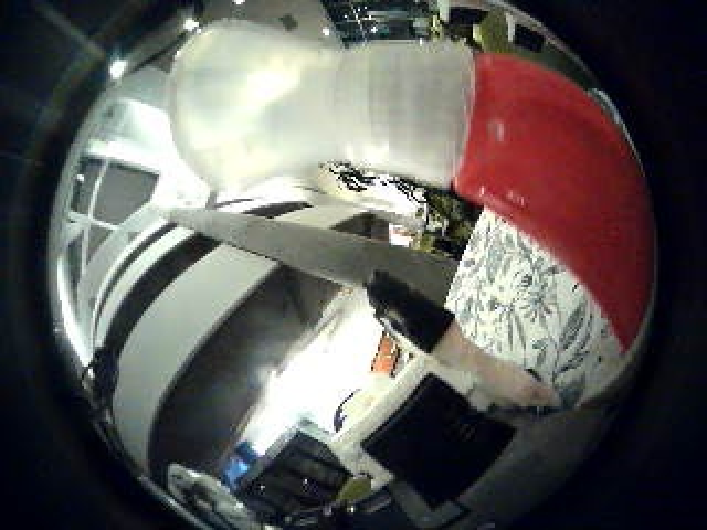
[request] Which is farther from the spot the photo was taken from, the point at (301, 325) or the point at (460, 316)?
(A) the point at (460, 316)
(B) the point at (301, 325)
[reply] B
[request] Out of the point at (478, 248) and the point at (248, 288), which one is the farther away?
(A) the point at (248, 288)
(B) the point at (478, 248)
[reply] A
[request] The point at (272, 232): less than 10 feet from camera?
(A) No
(B) Yes
[reply] B
[request] I'm wondering how far the point at (257, 387) is from the point at (460, 316).
(A) 10.0 feet
(B) 4.6 feet
[reply] A
[request] Find the distance between the point at (224, 279) and the camera.
(A) 4.0 feet
(B) 9.3 feet
(C) 6.1 feet
[reply] C
